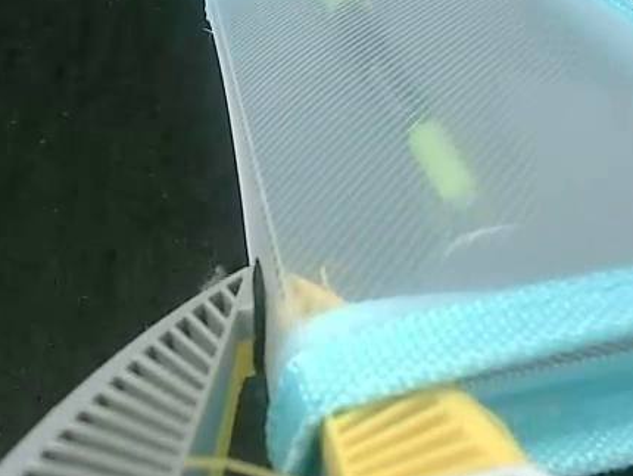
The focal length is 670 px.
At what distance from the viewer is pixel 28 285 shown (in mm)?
244

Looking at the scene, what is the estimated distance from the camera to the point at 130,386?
100 millimetres

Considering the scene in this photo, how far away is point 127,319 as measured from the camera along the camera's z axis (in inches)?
9.51

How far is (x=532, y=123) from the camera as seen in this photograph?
22.0 cm

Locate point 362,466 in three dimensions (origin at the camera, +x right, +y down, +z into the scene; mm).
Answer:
(6, 30, 90)

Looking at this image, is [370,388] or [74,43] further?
[74,43]

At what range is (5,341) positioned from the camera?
9.47 inches

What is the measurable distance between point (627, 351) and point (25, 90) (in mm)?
226

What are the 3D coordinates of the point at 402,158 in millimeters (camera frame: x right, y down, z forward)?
(28, -25, 212)

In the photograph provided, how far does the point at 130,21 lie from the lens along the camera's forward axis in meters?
0.261

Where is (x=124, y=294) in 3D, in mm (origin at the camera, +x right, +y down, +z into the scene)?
(-69, 20, 243)

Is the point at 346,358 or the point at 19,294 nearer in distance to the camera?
the point at 346,358

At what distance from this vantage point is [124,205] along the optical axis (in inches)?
9.79

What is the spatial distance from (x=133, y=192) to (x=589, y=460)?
18.1cm

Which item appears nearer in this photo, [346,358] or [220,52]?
[346,358]

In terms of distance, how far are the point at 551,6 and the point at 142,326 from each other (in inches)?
7.51

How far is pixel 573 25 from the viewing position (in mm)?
240

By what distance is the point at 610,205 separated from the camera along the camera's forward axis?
0.196 meters

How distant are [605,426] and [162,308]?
0.160 metres

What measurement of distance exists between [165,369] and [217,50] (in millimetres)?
175

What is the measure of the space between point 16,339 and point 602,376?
19.4 cm
